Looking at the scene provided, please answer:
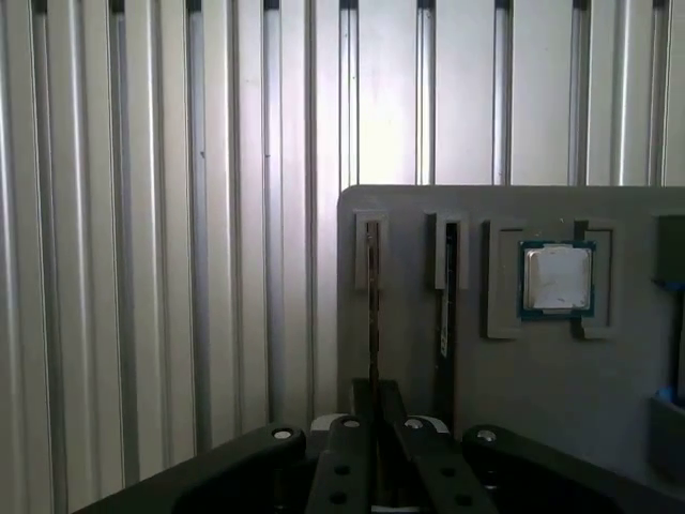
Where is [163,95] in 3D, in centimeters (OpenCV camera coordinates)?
(-9.2, -8.5, 21.5)

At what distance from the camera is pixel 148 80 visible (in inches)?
8.46

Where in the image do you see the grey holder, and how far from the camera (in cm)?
[535, 375], 21.4 cm

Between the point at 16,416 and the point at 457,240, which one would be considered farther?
the point at 16,416

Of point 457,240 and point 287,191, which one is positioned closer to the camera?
point 457,240

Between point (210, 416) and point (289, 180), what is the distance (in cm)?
13.2

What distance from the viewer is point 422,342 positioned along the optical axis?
0.701 ft

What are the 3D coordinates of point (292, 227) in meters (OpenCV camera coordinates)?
(-0.026, -0.018, 0.218)

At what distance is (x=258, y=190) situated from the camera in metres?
0.217

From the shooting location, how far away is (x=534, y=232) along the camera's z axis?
207 mm

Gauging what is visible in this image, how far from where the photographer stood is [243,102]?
0.706 feet

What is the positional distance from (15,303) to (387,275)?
0.649ft

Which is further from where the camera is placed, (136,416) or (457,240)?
(136,416)

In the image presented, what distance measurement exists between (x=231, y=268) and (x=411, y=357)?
103 millimetres

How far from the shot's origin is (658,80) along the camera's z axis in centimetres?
21.2

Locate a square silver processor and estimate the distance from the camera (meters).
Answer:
(557, 276), 0.199 meters

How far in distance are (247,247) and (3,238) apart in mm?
129

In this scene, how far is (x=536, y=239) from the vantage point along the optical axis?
0.673 ft

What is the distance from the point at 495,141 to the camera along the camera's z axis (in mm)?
214

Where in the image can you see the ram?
[371, 301]
